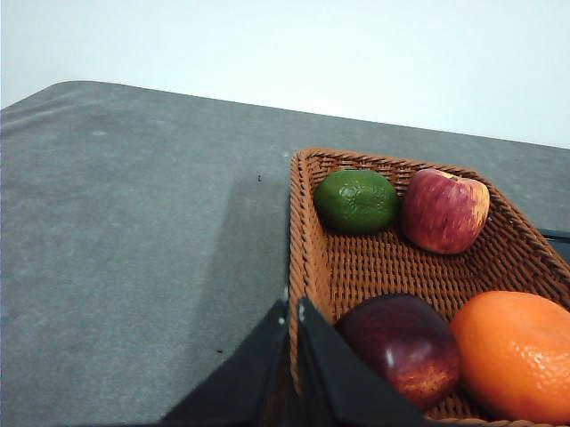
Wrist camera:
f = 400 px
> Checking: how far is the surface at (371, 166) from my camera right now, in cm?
40.9 centimeters.
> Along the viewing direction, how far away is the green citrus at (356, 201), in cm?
35.0 centimeters.
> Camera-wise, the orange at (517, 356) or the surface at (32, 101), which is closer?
The orange at (517, 356).
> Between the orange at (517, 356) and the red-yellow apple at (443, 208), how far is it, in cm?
14.9 centimeters.
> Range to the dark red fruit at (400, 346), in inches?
7.7 inches.
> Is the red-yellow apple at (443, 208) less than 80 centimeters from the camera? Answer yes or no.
Yes.
